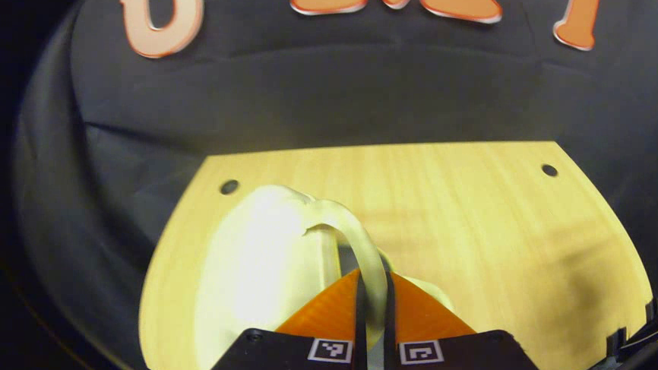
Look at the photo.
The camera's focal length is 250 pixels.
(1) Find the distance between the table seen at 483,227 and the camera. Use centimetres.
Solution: roughly 42.1 centimetres
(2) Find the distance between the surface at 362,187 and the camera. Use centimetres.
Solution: roughly 56.9 centimetres
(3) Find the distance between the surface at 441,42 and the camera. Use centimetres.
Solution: roughly 35.9 centimetres
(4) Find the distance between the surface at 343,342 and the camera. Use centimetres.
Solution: roughly 7.2 centimetres
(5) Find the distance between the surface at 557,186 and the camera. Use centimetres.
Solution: roughly 43.9 centimetres
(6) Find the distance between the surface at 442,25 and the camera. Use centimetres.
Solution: roughly 32.4 centimetres
